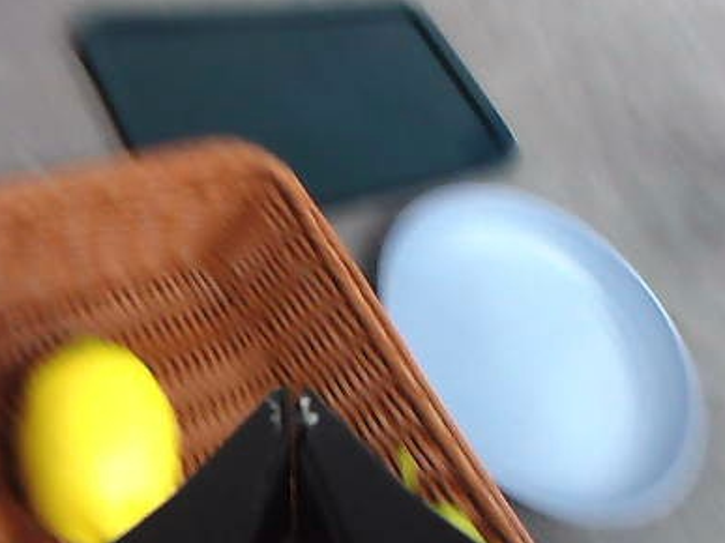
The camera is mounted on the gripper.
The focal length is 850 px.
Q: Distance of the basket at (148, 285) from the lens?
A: About 39.7 centimeters.
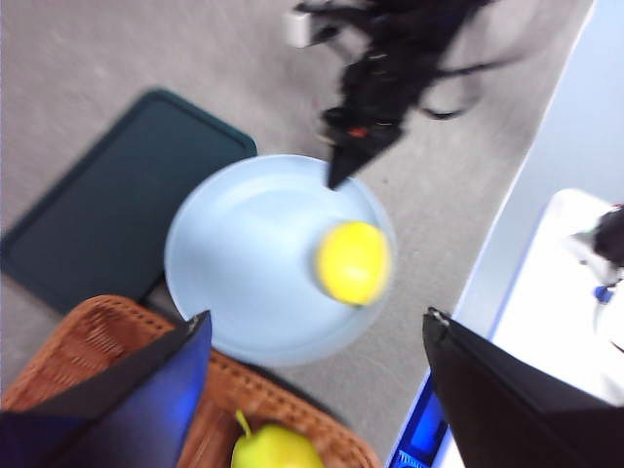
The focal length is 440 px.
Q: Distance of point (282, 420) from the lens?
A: About 36.4 centimeters.
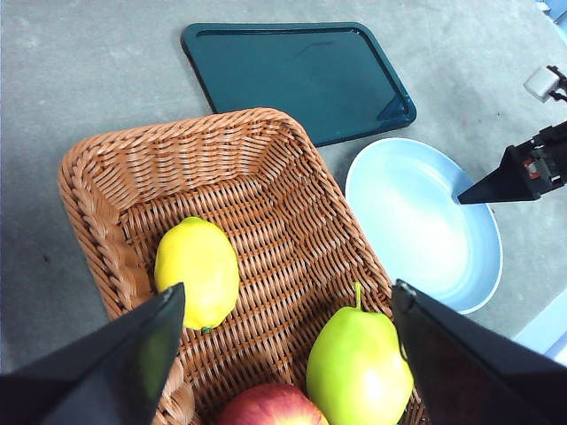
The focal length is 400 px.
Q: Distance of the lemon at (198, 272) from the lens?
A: About 26.2 centimeters.
